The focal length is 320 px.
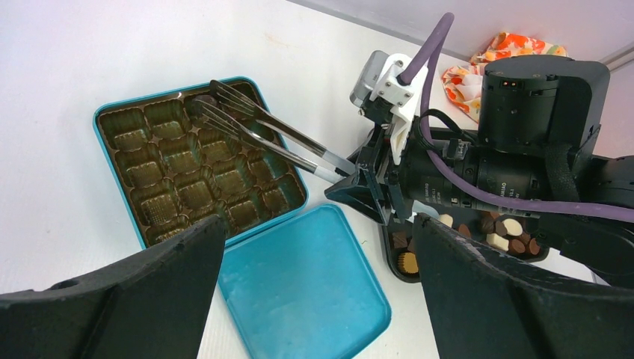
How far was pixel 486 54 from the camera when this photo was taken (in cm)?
67.0

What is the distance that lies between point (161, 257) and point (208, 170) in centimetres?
31.7

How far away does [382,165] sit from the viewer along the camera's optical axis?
26.4cm

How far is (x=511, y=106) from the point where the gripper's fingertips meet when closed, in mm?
159

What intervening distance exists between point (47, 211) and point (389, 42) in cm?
56.9

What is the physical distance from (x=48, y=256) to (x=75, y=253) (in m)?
0.022

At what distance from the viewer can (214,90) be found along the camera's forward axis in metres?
0.386

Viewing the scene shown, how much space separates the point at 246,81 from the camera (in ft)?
1.323

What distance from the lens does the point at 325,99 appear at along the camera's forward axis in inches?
19.92

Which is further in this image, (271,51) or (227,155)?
(271,51)

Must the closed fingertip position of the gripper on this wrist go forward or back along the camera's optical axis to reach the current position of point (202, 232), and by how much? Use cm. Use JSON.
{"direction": "back", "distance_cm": 2.8}

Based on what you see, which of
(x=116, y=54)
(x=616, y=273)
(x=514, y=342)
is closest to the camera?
(x=514, y=342)

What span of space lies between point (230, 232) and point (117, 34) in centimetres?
29.9

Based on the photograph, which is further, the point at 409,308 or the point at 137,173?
the point at 409,308

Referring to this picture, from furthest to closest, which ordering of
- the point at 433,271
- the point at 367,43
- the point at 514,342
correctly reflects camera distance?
the point at 367,43
the point at 433,271
the point at 514,342

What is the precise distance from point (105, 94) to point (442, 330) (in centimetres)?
43.8

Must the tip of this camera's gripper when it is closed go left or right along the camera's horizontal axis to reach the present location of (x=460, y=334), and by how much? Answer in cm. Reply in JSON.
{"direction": "right", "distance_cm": 4.4}

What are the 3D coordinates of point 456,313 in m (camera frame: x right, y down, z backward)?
(0.042, 0.042, -0.101)

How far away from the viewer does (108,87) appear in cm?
38.9

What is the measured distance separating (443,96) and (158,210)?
1.711 ft

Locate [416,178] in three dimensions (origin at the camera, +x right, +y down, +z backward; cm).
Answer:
(8.0, -0.2, -27.4)

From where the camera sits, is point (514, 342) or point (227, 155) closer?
point (514, 342)

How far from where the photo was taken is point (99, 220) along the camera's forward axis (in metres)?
0.345

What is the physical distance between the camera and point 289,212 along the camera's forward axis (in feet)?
1.248

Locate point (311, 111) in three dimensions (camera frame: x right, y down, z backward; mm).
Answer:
(-16, -105, -490)

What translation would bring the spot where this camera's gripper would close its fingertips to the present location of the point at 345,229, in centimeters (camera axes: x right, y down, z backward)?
(3.4, 4.9, -30.0)

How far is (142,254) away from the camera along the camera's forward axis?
9.7 centimetres
